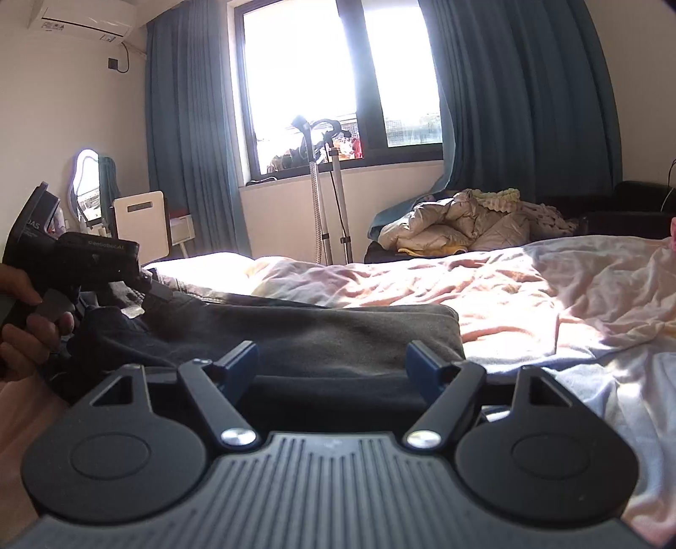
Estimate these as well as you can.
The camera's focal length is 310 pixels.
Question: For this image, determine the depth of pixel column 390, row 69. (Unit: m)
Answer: 1.60 m

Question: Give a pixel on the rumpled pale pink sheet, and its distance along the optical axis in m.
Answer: column 527, row 295, 0.39 m

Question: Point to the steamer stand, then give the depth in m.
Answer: column 340, row 200, 1.39 m

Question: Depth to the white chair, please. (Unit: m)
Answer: 1.30 m

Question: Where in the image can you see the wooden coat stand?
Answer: not in frame

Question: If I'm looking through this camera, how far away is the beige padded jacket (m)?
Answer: 1.18 m

